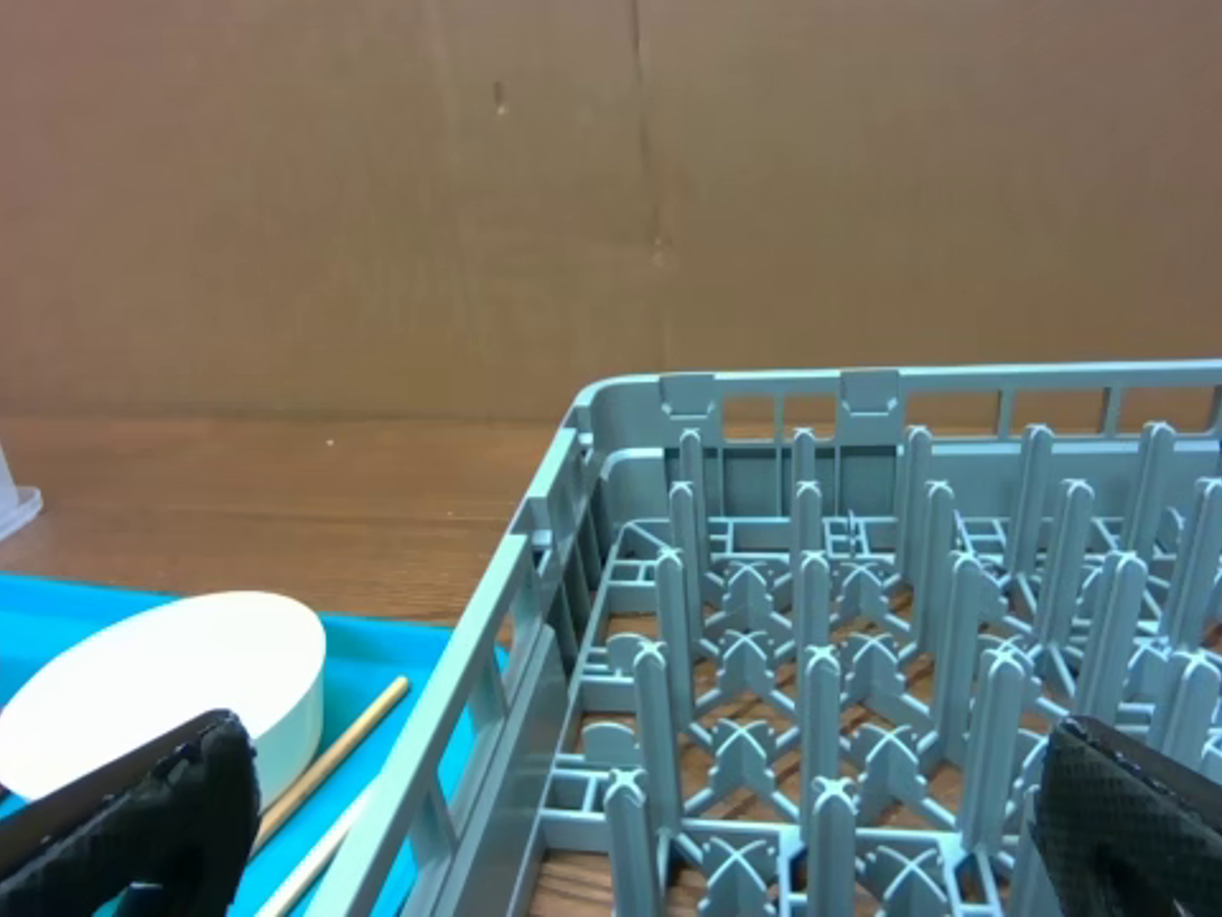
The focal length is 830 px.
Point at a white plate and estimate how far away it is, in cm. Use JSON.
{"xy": [212, 650], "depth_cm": 34.9}
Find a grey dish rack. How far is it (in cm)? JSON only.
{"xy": [925, 584], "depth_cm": 36.5}
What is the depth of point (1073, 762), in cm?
8.8
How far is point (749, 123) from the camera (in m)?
0.538
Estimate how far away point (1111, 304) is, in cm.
53.6
